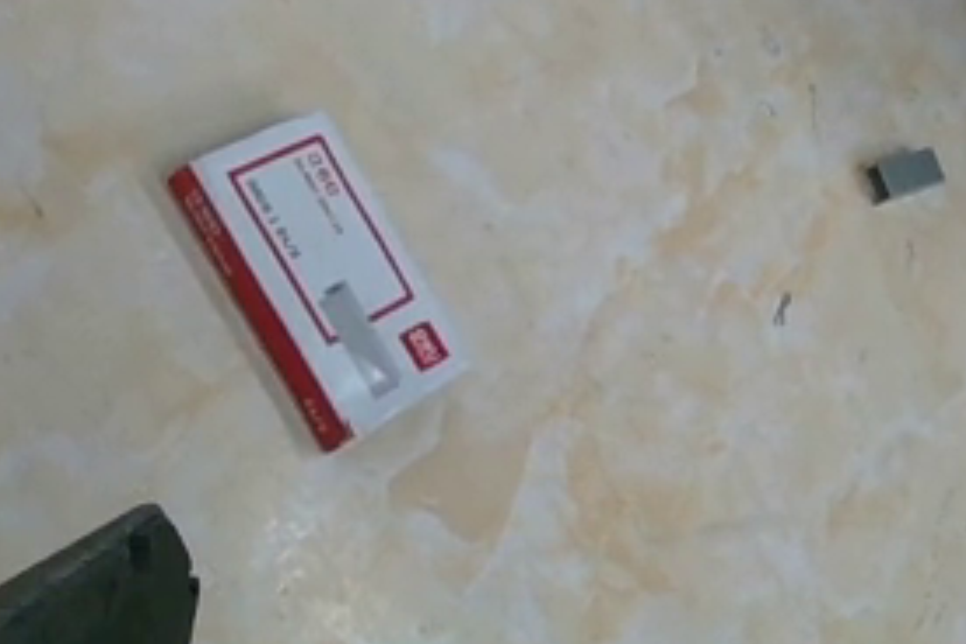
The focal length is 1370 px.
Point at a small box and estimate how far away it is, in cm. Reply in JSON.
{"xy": [362, 341], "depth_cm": 29.9}
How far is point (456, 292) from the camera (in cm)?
33.3
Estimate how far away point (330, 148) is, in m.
0.31
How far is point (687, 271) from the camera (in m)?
0.38
